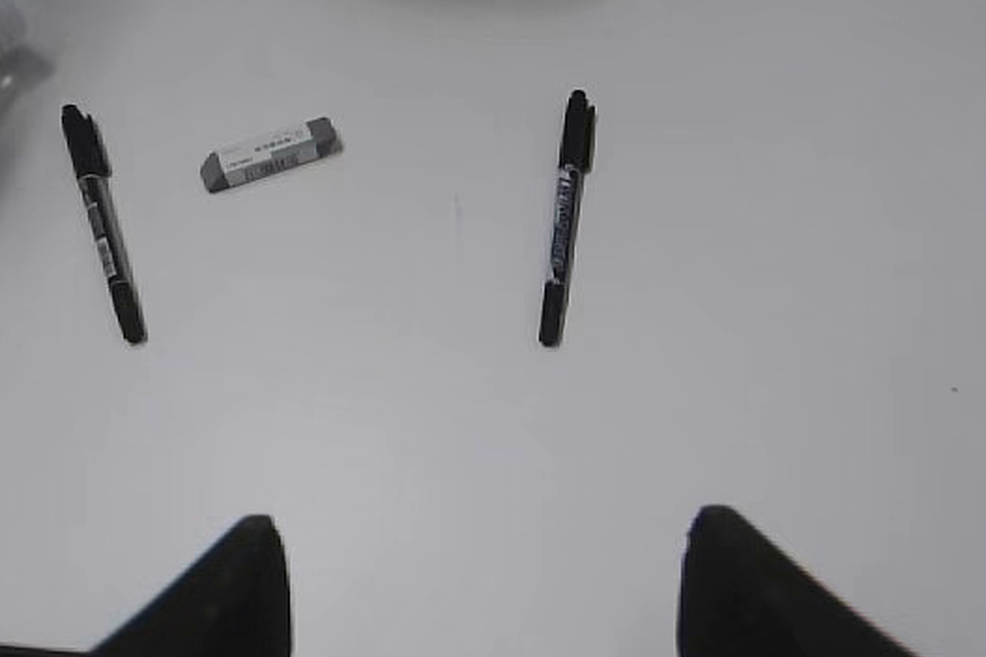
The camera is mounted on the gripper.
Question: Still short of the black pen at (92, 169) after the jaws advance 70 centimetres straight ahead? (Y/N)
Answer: N

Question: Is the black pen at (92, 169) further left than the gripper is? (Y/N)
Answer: Y

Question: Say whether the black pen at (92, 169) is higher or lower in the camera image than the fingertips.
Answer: higher

